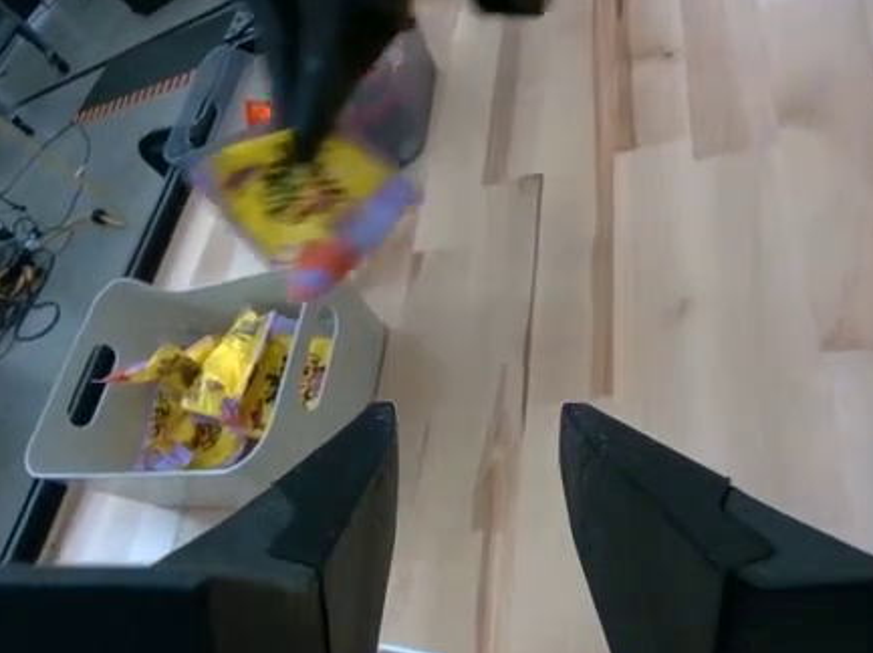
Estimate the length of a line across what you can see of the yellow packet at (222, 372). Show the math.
Actual size ≈ 7.3 cm
Edges: (206, 416), (247, 308)
Size in pixels = sqrt((247 - 206)^2 + (416 - 308)^2) = 116 px
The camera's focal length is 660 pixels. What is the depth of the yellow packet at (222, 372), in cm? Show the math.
Depth = focal length * actual size / size in pixels = 660 * 7.3 / 116 = 41.5 cm
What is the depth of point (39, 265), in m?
2.824
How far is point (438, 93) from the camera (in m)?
0.503
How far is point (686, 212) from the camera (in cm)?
33.9
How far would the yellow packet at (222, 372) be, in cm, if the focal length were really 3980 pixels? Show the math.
Depth = focal length * actual size / size in pixels = 3980 * 7.3 / 116 = 250.5 cm
